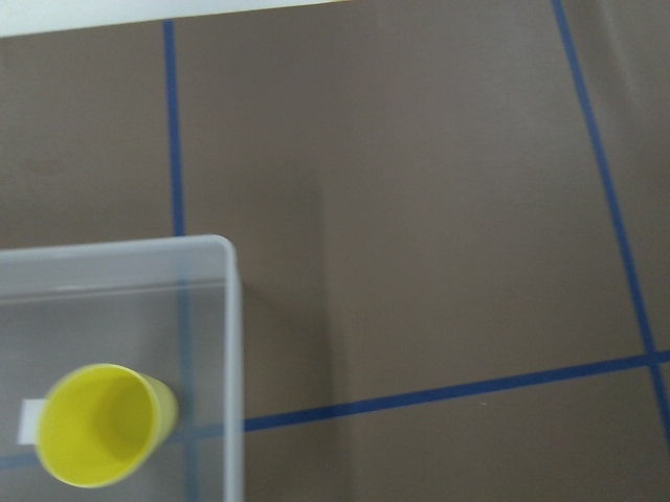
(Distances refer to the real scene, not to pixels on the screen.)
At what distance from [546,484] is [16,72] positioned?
1.976 ft

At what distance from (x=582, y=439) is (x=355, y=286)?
22.7cm

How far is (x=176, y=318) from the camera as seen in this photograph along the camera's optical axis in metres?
0.414

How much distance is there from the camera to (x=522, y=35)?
0.492m

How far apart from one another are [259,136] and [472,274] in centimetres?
23.3

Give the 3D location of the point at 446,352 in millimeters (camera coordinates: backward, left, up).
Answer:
(-415, -95, -85)

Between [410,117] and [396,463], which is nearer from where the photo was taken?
[396,463]

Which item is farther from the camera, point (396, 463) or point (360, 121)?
point (360, 121)

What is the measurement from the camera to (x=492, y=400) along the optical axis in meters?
0.408

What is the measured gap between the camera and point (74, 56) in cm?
46.8

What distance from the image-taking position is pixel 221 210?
0.438 metres

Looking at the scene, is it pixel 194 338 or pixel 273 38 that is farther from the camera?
pixel 273 38

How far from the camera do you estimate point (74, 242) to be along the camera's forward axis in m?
0.426

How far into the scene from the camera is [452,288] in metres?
0.429

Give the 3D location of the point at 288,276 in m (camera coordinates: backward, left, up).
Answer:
(-0.426, 0.041, -0.020)

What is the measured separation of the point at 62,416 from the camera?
0.336m

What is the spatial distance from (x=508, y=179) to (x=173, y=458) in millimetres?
378

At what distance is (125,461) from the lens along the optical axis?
0.361 m

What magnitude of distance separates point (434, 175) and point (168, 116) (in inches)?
10.07

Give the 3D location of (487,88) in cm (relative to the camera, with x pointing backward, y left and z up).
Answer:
(-47.6, -14.8, 16.2)

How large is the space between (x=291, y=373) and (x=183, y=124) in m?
0.250
